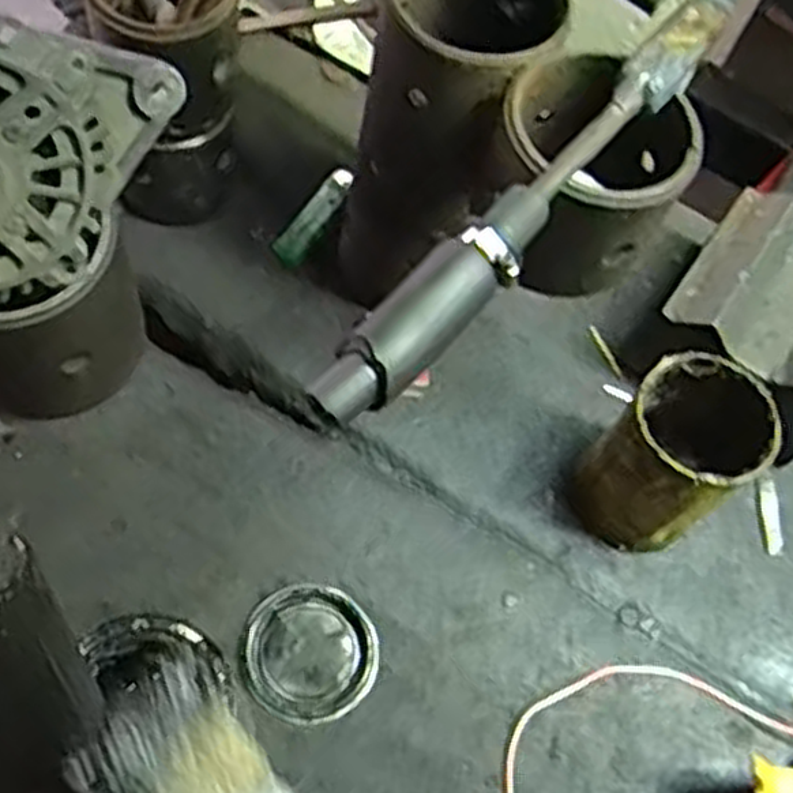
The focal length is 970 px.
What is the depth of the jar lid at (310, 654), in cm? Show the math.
Endpoints: (309, 582), (309, 726)
Physical span ≈ 8.1 cm
Span in pixels = 726 - 582 = 144 px
Depth = focal length · physical span / span in pixels = 970 · 8.1 / 144 = 54.6 cm
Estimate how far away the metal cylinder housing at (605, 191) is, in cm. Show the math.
Endpoints: (588, 53), (588, 296)
Physical span ≈ 11.3 cm
Span in pixels = 296 - 53 = 243 px
Depth = focal length · physical span / span in pixels = 970 · 11.3 / 243 = 45.1 cm
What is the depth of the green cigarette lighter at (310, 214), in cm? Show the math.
Endpoints: (349, 170), (281, 261)
Physical span ≈ 7.7 cm
Span in pixels = √((349 - 281)² + (261 - 170)²) = 114 px
Depth = focal length · physical span / span in pixels = 970 · 7.7 / 114 = 65.5 cm
